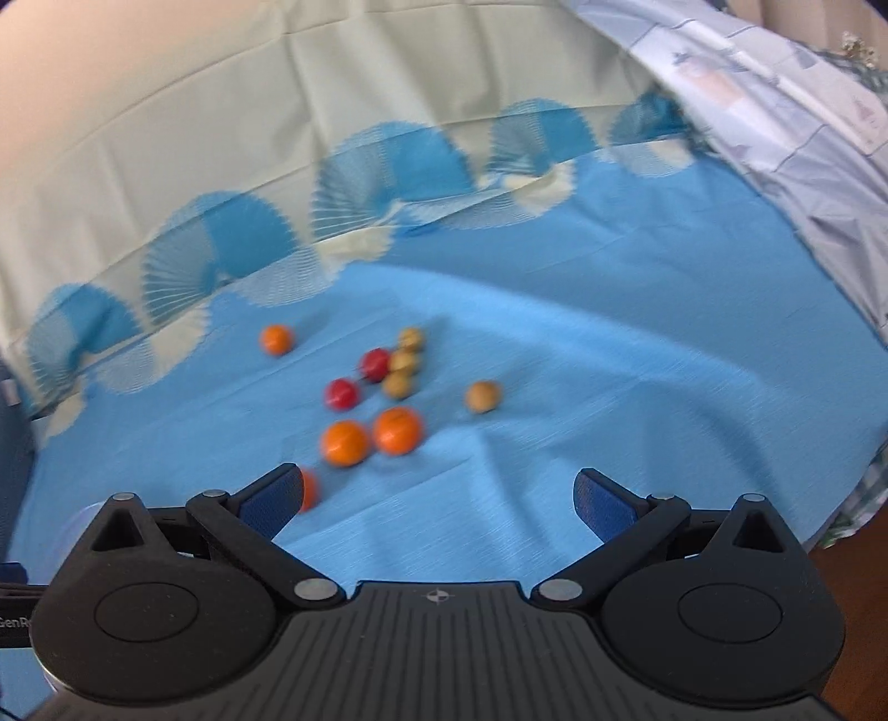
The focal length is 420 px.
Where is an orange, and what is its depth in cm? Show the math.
Location: (399, 426)
Edges: (373, 430), (423, 430)
Size in the image = 423 − 373 = 50 px
Physical size ≈ 3.9 cm
Distance from the camera = focal length × physical size / size in the image = 420 × 3.9 / 50 = 32.8 cm
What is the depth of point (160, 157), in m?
0.443
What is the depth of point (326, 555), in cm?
27.1
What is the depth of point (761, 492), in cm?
20.9
